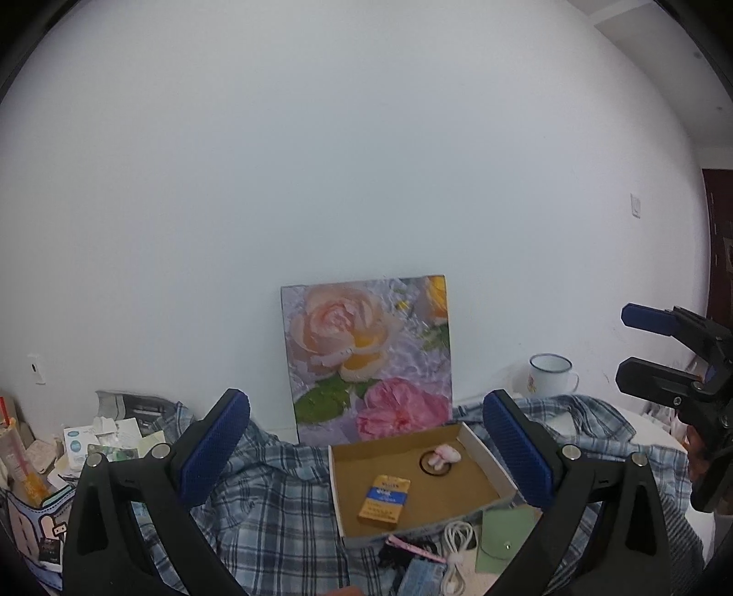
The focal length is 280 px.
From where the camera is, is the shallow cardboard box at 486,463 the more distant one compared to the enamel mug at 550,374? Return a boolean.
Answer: False
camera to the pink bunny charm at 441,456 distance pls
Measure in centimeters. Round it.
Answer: Looks like 40 centimeters.
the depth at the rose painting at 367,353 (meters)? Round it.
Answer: 0.49 meters.
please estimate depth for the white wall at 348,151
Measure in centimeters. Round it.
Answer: I'd estimate 47 centimeters.
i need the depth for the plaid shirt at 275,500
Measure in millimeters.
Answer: Around 321 millimeters.
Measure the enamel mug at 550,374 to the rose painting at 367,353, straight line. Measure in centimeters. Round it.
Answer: About 40 centimeters.
